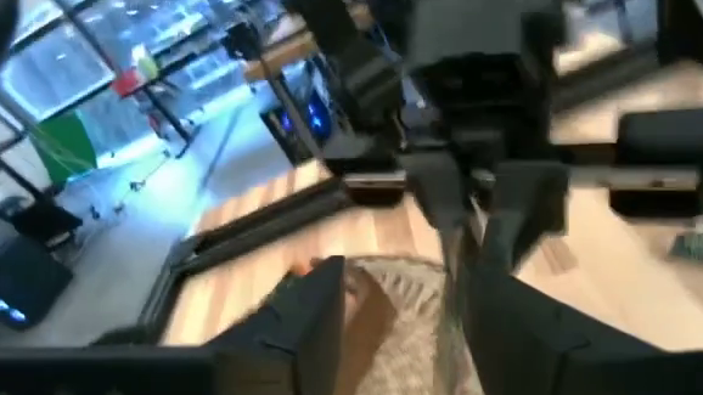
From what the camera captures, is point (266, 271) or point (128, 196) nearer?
point (266, 271)

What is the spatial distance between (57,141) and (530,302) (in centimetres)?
503.5

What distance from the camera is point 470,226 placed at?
7.07 inches

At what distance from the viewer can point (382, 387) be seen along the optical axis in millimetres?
314

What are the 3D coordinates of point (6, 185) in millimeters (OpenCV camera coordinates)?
(-2920, -101, 3430)

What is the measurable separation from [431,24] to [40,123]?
501.3cm

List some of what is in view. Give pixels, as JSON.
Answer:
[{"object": "sachet", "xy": [448, 305]}]

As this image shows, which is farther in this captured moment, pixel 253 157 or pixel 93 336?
pixel 253 157

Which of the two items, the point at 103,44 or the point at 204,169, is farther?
the point at 103,44

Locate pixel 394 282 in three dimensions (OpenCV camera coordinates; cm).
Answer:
(4.3, 8.5, 39.0)

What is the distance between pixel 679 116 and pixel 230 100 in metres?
4.61

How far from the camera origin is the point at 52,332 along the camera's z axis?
2.54 m

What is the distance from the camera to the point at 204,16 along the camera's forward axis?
383.0 cm

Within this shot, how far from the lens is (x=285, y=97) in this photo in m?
1.76

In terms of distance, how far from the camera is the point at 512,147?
0.19 m

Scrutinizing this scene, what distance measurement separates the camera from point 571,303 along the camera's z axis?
0.30 metres

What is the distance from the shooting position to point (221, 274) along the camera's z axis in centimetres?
56.4

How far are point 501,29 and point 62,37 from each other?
4.82 meters
